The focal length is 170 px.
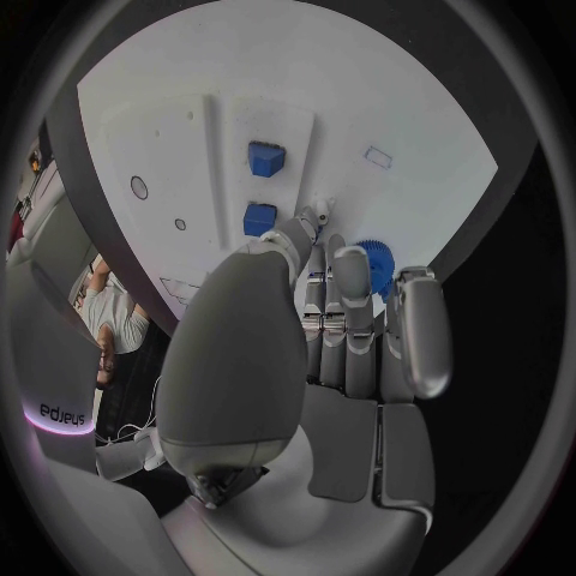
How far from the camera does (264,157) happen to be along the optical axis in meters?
0.078

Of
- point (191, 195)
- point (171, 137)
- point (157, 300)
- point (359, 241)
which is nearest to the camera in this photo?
point (171, 137)

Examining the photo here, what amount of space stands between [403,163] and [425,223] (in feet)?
0.190

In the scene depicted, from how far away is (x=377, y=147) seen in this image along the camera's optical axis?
0.277ft

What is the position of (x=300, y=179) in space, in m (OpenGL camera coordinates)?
(0.007, 0.060, -0.101)

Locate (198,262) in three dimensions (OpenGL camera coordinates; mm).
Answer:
(-108, 26, -173)

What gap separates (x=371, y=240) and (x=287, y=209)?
0.269 ft

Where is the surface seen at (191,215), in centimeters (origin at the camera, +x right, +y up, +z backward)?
(-8.9, 5.3, -12.5)

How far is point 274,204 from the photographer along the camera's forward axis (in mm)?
116

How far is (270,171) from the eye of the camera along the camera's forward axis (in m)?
0.083

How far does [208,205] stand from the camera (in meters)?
0.119

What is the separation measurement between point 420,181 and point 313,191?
88 mm

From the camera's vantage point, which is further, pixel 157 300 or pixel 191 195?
pixel 157 300

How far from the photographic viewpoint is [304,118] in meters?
0.073

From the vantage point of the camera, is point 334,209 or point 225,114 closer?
point 225,114

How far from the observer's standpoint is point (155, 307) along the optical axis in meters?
0.307

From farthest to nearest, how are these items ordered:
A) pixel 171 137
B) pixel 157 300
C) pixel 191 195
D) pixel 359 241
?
pixel 157 300 → pixel 359 241 → pixel 191 195 → pixel 171 137

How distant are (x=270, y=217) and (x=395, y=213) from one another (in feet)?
0.342

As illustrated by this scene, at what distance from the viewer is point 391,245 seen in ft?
0.460

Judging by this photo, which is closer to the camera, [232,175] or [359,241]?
[232,175]

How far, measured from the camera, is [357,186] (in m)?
0.107

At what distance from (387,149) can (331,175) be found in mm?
43

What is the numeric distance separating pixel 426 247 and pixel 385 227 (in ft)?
0.195
